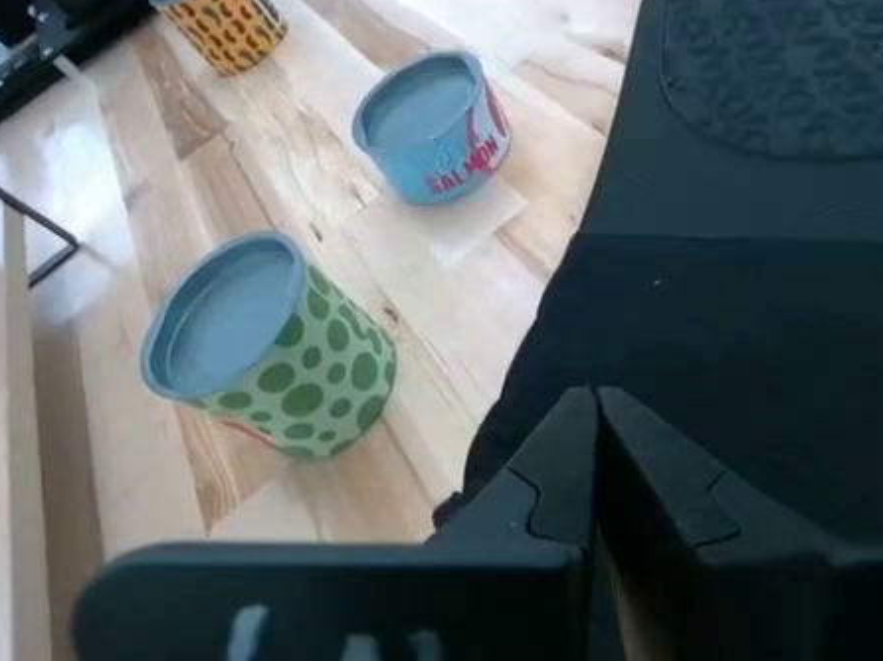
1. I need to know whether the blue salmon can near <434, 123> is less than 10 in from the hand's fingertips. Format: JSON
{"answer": true}
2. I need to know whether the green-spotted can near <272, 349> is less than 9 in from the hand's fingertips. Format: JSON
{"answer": true}
